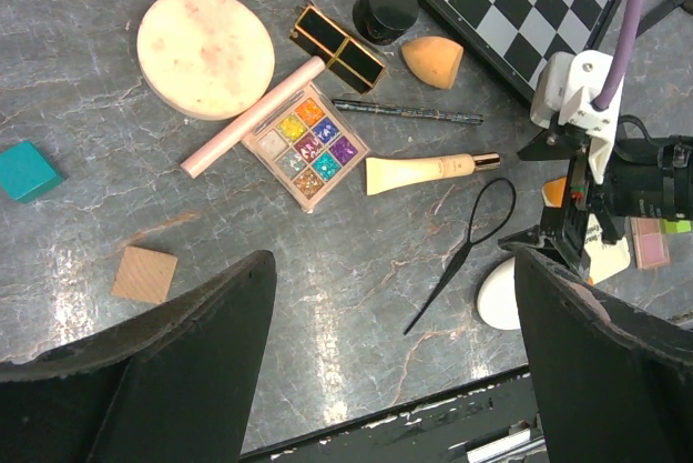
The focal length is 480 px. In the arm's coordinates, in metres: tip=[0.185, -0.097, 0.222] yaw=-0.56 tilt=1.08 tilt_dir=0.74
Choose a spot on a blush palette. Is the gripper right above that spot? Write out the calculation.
Blush palette: at (307, 146)
Spot straight below the gripper: (261, 261)
Offset right in the image ≈ 0.030 m
Offset up in the image ≈ 0.085 m
Image right, in the arm's axes = (cos(yaw), sin(yaw)) = (cos(-0.56), sin(-0.56)) = (0.847, -0.531)
Image up, in the arm's axes = (-sin(yaw), cos(yaw)) = (0.531, 0.847)
Move = offset right × image right + offset up × image up = 0.030 × (0.847, -0.531) + 0.085 × (0.531, 0.847) = (0.071, 0.056) m
Goal = tip + move = (0.185, -0.097) + (0.071, 0.056) = (0.256, -0.041) m
Length of the move = √(0.071² + 0.056²) = 0.090 m
Lined up (within 0.02 m)? 0.090 ≥ 0.02, so no
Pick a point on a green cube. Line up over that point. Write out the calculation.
Green cube: at (20, 169)
Spot straight below the gripper: (261, 261)
Offset right in the image ≈ -0.138 m
Offset up in the image ≈ 0.051 m
Image right, in the arm's axes = (cos(yaw), sin(yaw)) = (cos(-0.56), sin(-0.56)) = (0.847, -0.531)
Image up, in the arm's axes = (-sin(yaw), cos(yaw)) = (0.531, 0.847)
Move = offset right × image right + offset up × image up = -0.138 × (0.847, -0.531) + 0.051 × (0.531, 0.847) = (-0.090, 0.116) m
Goal = tip + move = (0.185, -0.097) + (-0.090, 0.116) = (0.095, 0.019) m
Length of the move = √((-0.090)² + 0.116²) = 0.147 m
Lined up already (within 0.02 m)? 0.147 ≥ 0.02, so no
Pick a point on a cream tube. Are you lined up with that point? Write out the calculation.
Cream tube: at (389, 173)
Spot straight below the gripper: (261, 261)
Offset right in the image ≈ 0.096 m
Offset up in the image ≈ 0.069 m
Image right, in the arm's axes = (cos(yaw), sin(yaw)) = (cos(-0.56), sin(-0.56)) = (0.847, -0.531)
Image up, in the arm's axes = (-sin(yaw), cos(yaw)) = (0.531, 0.847)
Move = offset right × image right + offset up × image up = 0.096 × (0.847, -0.531) + 0.069 × (0.531, 0.847) = (0.118, 0.007) m
Goal = tip + move = (0.185, -0.097) + (0.118, 0.007) = (0.303, -0.090) m
Length of the move = √(0.118² + 0.007²) = 0.118 m
Lined up (within 0.02 m)? 0.118 ≥ 0.02, so no
